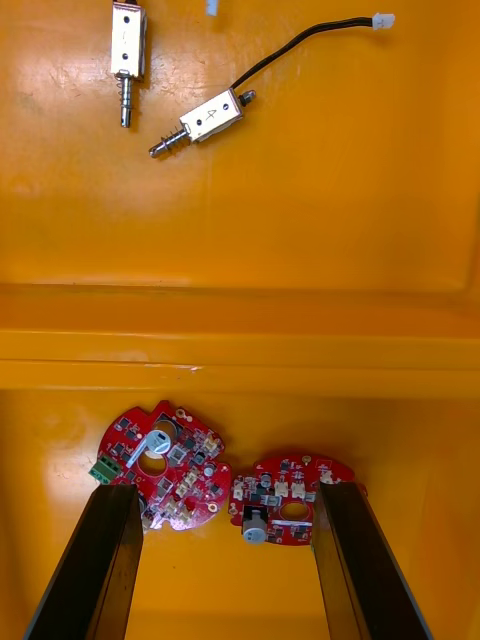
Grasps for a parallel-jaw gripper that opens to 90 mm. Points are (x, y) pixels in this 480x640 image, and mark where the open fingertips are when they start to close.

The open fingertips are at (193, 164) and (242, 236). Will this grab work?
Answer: No

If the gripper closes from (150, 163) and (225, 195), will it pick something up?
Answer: No

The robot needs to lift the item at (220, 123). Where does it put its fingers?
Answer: [[185, 93], [218, 158]]

